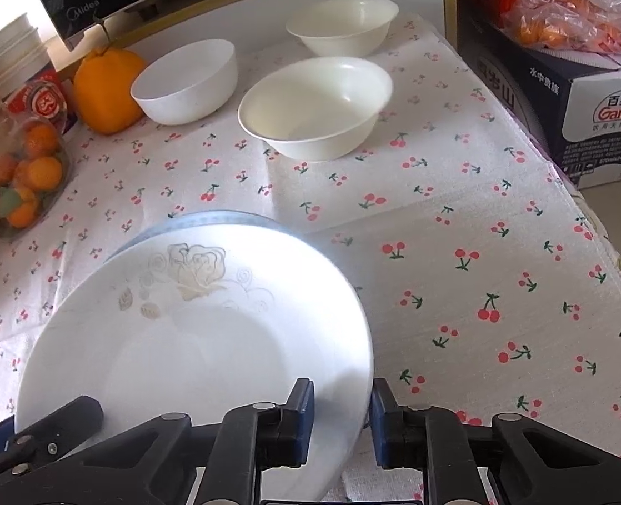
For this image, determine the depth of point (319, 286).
Maybe 17.3 cm.
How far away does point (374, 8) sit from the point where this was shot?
Around 39.6 cm.
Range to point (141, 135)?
Somewhere near 40.3 cm.
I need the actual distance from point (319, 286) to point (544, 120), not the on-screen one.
Roughly 54.7 cm.
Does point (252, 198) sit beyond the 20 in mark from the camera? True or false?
False
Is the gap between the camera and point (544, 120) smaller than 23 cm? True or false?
False
